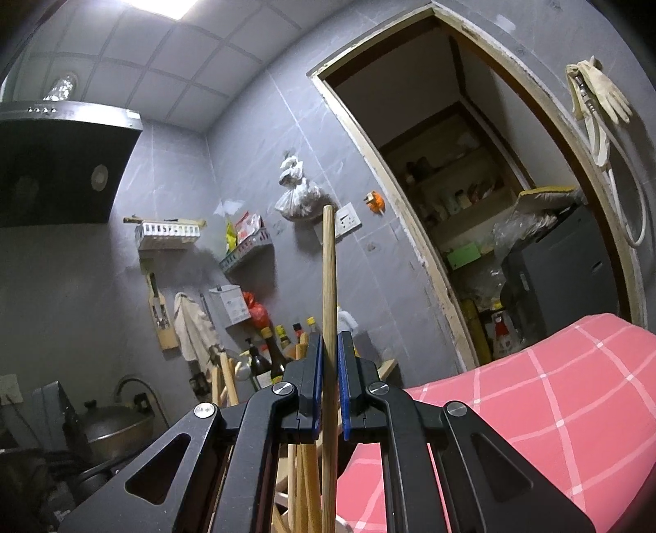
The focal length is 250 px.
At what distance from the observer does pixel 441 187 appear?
183.0 cm

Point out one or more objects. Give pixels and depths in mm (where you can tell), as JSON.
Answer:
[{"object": "open doorway", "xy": [471, 205], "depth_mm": 1700}, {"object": "pot", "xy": [110, 426]}, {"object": "thicker tan wooden chopstick", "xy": [329, 279]}, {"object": "pink checked cloth", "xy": [533, 390]}]

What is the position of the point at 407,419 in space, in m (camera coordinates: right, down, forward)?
(0.024, 0.044, 0.064)

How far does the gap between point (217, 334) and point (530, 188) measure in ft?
7.01

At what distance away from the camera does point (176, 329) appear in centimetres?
76.1

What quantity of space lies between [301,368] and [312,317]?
0.84m

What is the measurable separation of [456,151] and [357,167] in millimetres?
1466

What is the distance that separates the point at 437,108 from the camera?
1.64 m

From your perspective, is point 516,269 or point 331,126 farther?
point 516,269

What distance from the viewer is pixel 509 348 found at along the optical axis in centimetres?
127.1

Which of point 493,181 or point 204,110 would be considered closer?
point 204,110

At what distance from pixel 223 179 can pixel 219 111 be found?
1.666 feet

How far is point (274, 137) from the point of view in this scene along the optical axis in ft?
3.32

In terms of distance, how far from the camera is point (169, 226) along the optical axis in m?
0.79

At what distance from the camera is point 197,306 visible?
879 millimetres

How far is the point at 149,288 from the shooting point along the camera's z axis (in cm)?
74.7

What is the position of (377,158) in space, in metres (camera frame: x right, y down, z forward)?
(0.179, -0.397, 0.795)

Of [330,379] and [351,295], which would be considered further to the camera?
[351,295]
